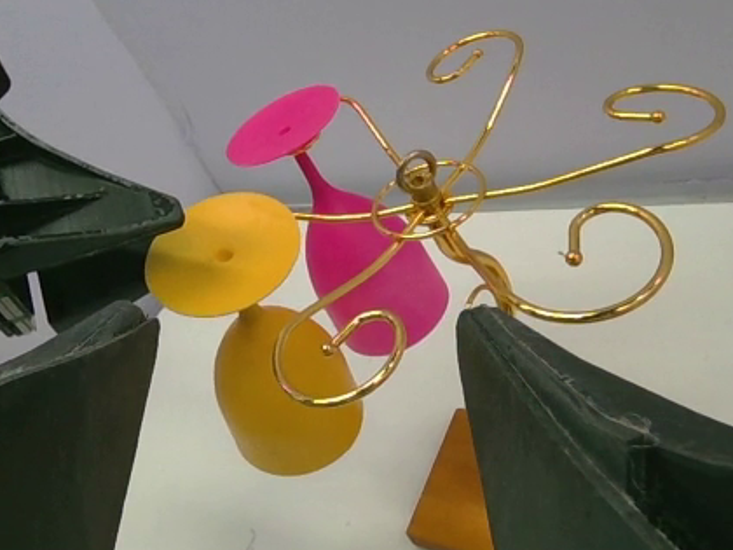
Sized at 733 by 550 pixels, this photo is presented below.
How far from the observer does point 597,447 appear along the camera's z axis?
85 millimetres

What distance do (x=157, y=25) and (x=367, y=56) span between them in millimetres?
288

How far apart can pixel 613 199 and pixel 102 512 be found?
0.75 m

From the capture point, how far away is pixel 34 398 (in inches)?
3.54

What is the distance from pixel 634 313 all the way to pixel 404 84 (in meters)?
0.34

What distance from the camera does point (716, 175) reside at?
711 millimetres

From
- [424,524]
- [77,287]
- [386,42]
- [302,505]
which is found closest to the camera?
[77,287]

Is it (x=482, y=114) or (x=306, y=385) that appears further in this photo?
(x=482, y=114)

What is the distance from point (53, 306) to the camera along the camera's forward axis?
31.4cm

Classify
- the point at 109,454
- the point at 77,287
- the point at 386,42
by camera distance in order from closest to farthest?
the point at 109,454 → the point at 77,287 → the point at 386,42

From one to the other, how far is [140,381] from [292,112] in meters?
0.29

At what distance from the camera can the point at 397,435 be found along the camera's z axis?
0.64 m

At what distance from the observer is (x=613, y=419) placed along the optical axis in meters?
0.09

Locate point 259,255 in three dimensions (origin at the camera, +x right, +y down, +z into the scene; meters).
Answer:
(-0.049, -0.009, 0.310)

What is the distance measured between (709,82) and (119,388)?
2.161ft

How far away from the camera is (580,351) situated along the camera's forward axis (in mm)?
632

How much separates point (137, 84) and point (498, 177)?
505 mm

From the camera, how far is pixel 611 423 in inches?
3.40

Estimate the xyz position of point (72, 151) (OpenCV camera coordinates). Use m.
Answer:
(-0.375, -0.158, 0.839)

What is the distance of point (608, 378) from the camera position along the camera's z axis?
106 millimetres

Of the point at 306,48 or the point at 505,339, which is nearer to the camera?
the point at 505,339

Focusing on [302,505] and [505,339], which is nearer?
[505,339]

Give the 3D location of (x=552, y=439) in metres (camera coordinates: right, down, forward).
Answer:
(0.026, 0.023, 0.099)
